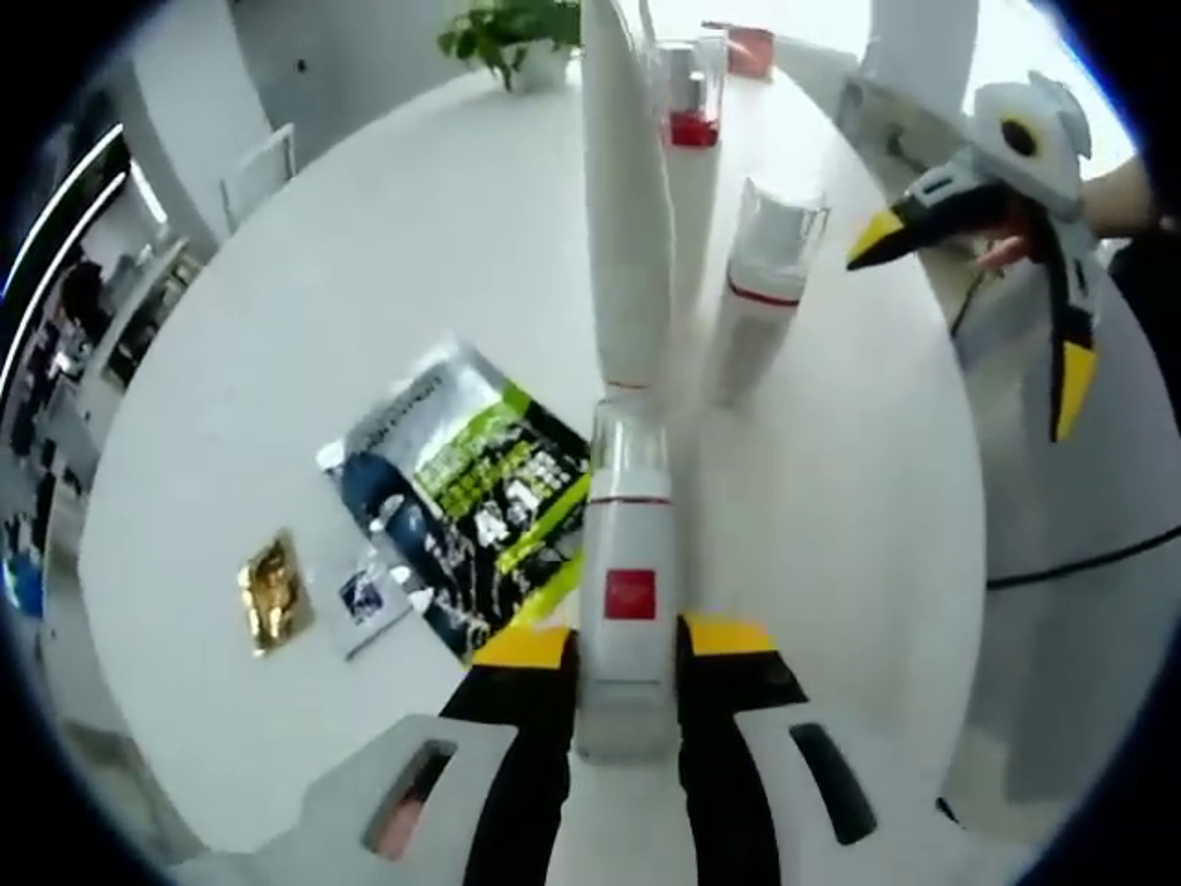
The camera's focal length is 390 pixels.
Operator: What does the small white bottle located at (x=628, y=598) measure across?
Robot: 1.1 inches.
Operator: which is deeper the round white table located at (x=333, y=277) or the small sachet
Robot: The round white table.
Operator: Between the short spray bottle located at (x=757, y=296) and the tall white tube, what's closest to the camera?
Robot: The tall white tube.
